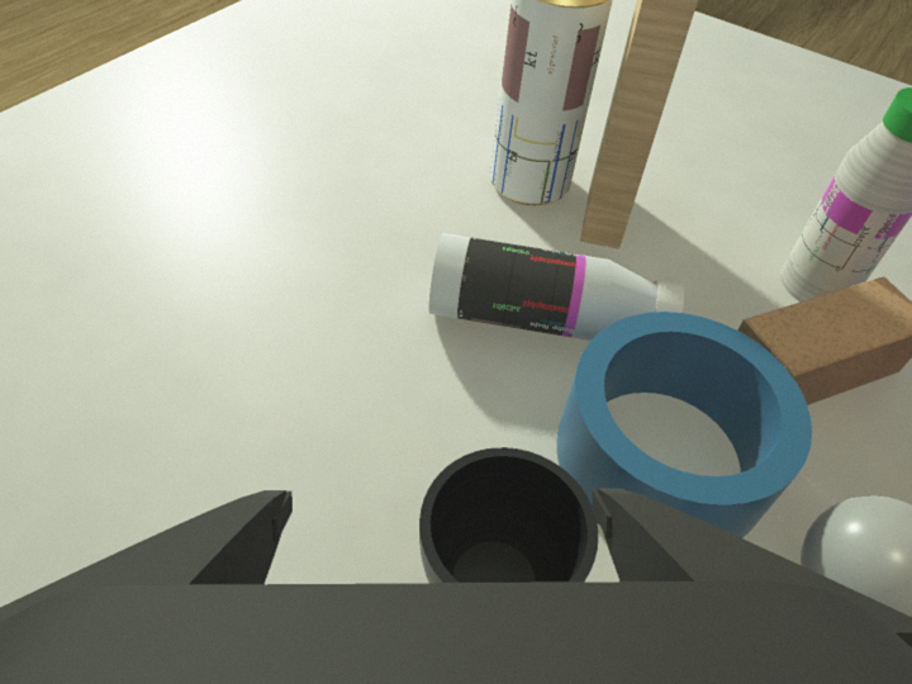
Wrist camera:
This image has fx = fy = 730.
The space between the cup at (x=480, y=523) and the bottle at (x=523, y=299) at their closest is 10 centimeters.
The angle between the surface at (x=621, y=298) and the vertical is 49°.
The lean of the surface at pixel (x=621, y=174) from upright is 0°.
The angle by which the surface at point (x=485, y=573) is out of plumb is 90°.
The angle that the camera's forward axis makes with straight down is 40°.
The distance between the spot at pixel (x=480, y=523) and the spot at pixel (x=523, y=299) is 12 centimeters.
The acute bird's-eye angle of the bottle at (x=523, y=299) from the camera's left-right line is 9°.
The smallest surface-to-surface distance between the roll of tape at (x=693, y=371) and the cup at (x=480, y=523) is 2 centimeters.
